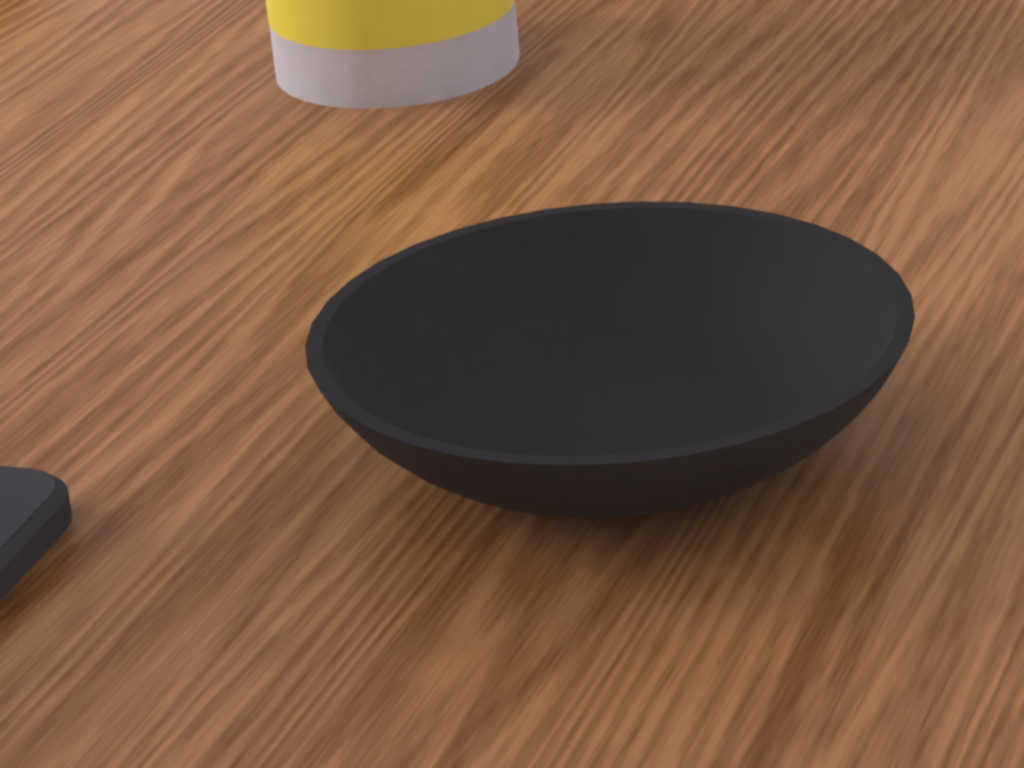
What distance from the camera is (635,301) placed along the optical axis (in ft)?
1.712

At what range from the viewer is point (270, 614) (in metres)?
0.449

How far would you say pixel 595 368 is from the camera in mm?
512

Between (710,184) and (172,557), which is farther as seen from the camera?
(710,184)

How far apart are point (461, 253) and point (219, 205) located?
0.108 m

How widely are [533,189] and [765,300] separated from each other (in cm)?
10.6

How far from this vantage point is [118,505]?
0.487m

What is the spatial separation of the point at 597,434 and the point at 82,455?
0.097m

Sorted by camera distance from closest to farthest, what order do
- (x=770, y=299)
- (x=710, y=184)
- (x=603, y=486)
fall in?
(x=603, y=486) < (x=770, y=299) < (x=710, y=184)

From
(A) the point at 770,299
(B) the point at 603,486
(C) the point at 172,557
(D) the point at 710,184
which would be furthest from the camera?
(D) the point at 710,184

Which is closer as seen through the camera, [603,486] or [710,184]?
[603,486]

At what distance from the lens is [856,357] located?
48.4 centimetres

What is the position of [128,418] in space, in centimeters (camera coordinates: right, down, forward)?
(-7.3, 0.7, 51.8)

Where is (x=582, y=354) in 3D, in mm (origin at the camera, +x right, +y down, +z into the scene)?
(13, -6, 516)

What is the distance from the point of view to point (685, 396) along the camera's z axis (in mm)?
498

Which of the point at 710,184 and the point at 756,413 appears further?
the point at 710,184

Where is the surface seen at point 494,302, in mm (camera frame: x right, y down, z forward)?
(-3, -16, 519)

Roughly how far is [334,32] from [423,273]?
15.3cm

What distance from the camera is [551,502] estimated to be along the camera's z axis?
44.5 centimetres

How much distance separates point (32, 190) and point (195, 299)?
82 mm

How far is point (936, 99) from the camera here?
63.3 cm

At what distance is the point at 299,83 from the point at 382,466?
0.646 ft

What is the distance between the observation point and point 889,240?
563mm
